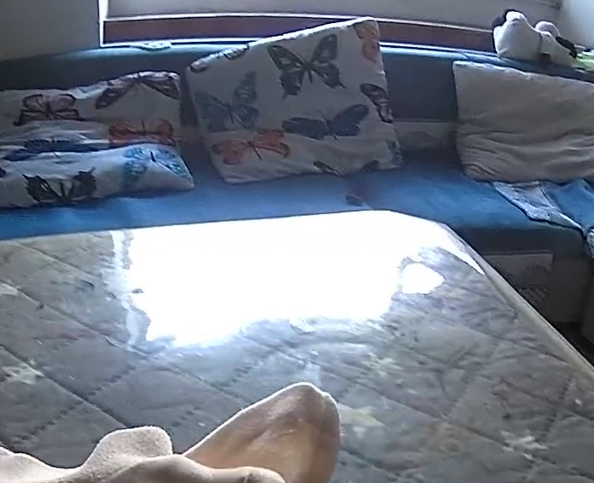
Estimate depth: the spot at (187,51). 1944 mm
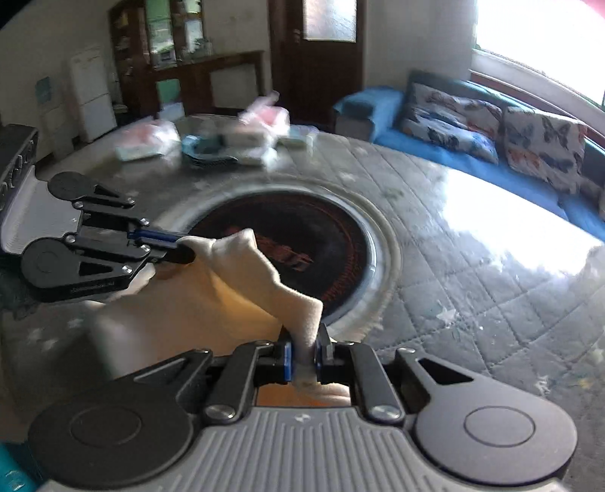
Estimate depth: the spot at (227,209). 387 mm
